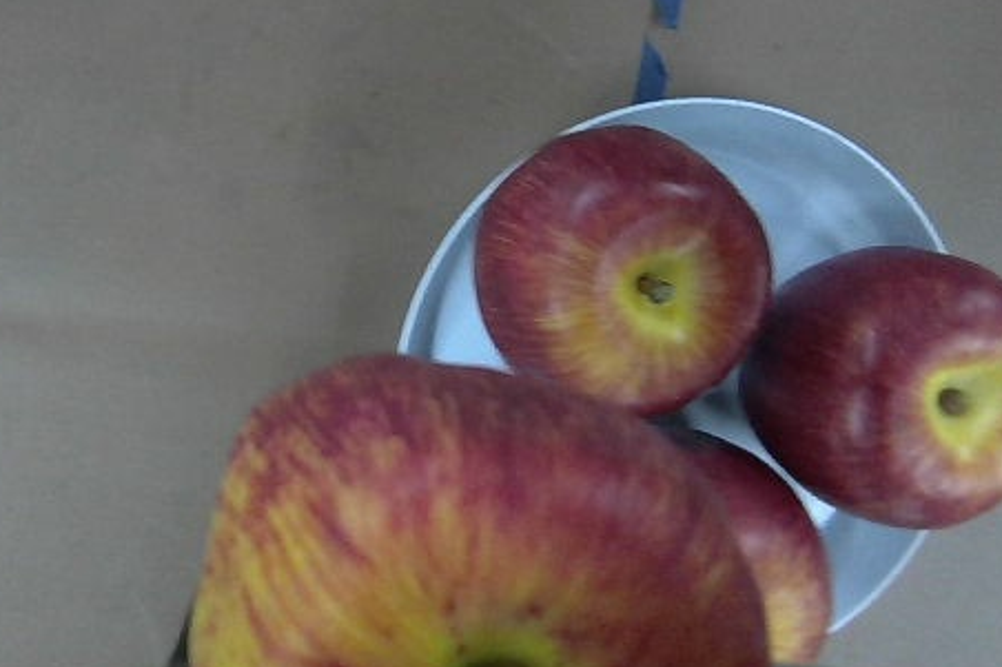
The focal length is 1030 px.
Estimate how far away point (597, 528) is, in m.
0.102
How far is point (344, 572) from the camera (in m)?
0.101
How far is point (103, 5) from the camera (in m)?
0.306
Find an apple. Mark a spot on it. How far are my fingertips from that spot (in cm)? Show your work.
Where the fingertips would meet: pixel (438, 610), depth ≈ 16.0 cm
Apple: pixel (473, 568), depth ≈ 10.0 cm
Ahead = object depth - fingertip depth = 10.0 - 16.0 = -6.0 cm
Right of the fingertips ≈ -0.1 cm
Down from the fingertips ≈ -2.6 cm
Distance = sqrt(ahead^2 + right^2 + down^2) = sqrt((-6.0)^2 + (-0.1)^2 + (-2.6)^2) = 6.5 cm
